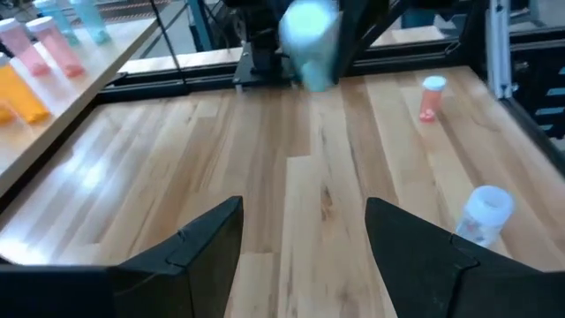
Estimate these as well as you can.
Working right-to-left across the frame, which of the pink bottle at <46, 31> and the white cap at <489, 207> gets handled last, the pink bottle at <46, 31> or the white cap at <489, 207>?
The pink bottle

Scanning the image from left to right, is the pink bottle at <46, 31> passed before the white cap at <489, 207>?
Yes

